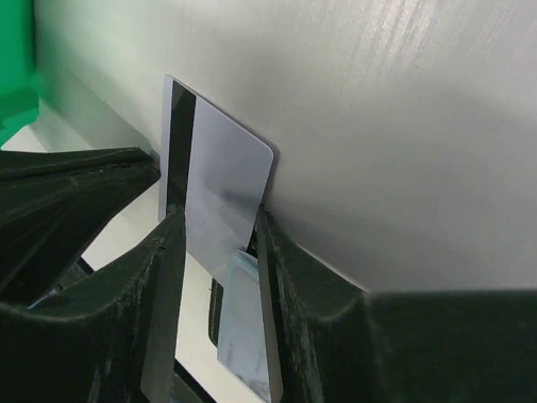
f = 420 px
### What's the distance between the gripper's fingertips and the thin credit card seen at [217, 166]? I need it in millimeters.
20

